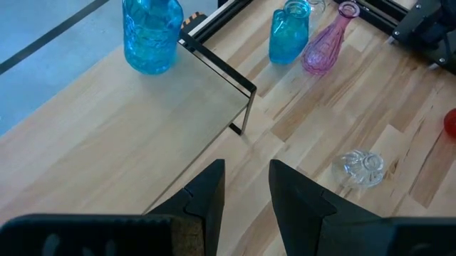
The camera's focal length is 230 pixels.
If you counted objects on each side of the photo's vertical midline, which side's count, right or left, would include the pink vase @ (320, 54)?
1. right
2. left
1

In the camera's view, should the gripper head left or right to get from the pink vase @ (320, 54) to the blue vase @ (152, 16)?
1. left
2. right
1

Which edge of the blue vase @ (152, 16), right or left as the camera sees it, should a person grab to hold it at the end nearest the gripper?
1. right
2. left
1

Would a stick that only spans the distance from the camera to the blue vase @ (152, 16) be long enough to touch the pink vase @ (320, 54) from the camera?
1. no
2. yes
1

